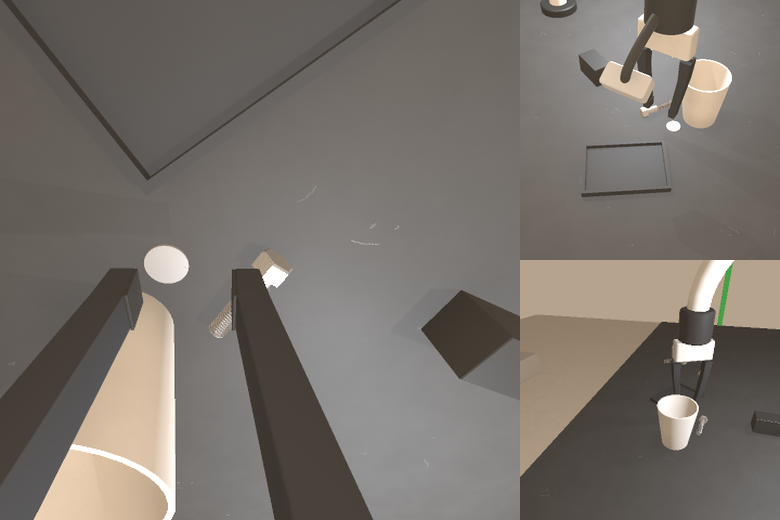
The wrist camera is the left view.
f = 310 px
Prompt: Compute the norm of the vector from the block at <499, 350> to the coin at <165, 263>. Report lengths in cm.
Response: 18.7 centimetres

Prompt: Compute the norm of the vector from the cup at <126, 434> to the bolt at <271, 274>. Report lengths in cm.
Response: 9.7 centimetres

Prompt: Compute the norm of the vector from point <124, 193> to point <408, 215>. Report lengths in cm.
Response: 15.2 centimetres

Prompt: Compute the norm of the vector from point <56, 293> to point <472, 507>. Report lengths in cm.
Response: 49.9 centimetres

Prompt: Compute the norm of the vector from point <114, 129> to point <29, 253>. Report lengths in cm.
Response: 9.0 centimetres

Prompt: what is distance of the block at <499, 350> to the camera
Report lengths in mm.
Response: 182 millimetres

